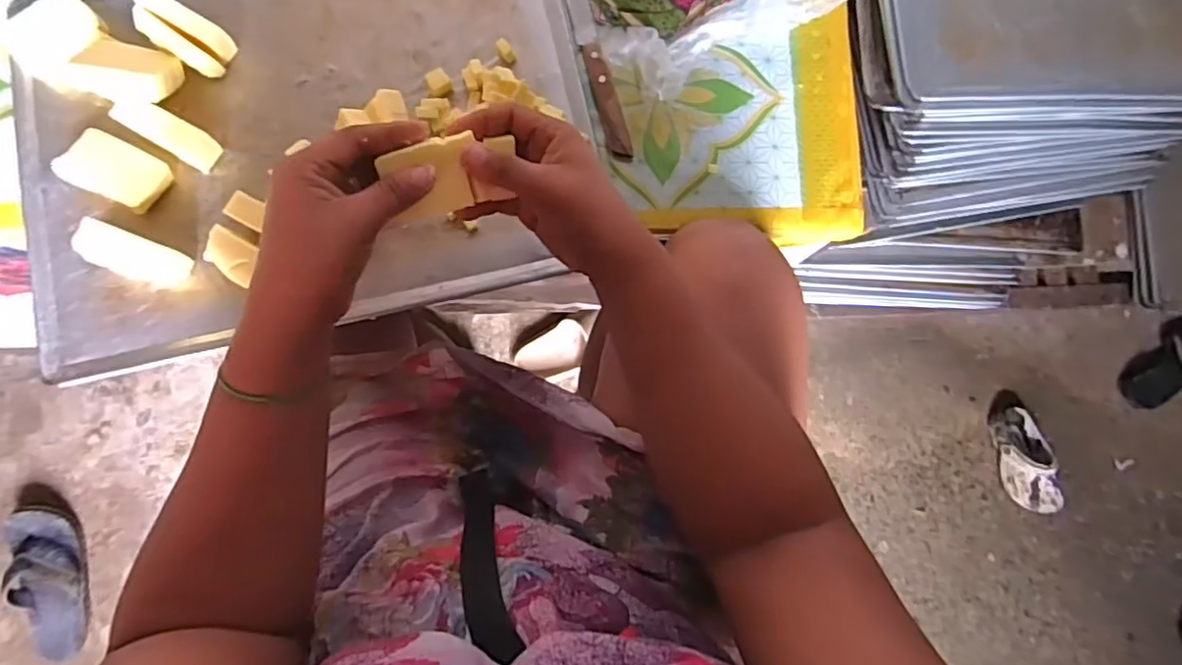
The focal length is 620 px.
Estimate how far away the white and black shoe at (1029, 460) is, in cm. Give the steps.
Opposite edges: (1011, 390), (1038, 514)
True size across the view ≈ 25.3 cm
Size in the image = √((1038 - 1011)² + (514 - 390)²) = 127 px
Depth = focal length × true size / size in the image = 620 × 25.3 / 127 = 123.5 cm
